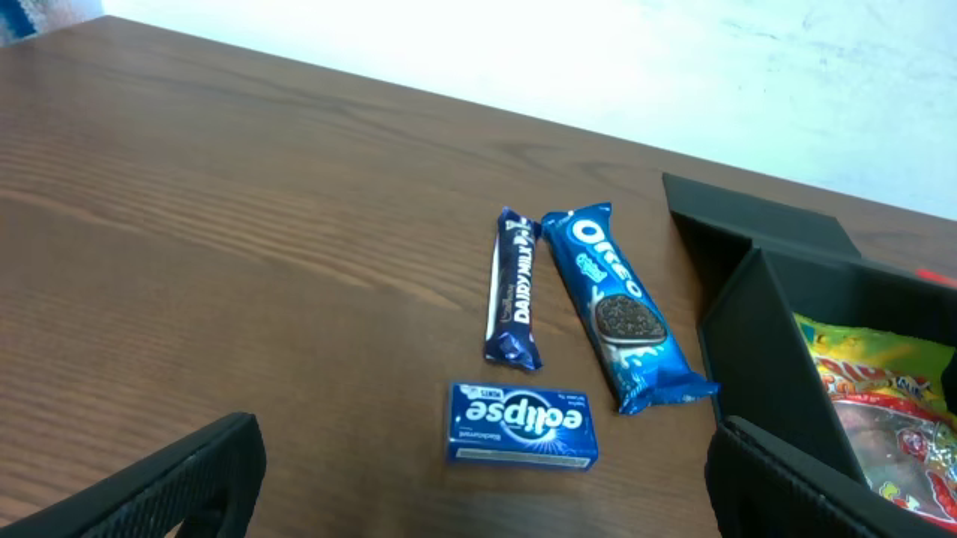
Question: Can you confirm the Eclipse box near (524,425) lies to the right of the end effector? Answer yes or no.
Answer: yes

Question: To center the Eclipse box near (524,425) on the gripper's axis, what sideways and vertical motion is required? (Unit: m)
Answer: right 0.022 m, then down 0.107 m

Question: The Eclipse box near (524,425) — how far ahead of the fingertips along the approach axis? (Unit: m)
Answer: 0.116 m

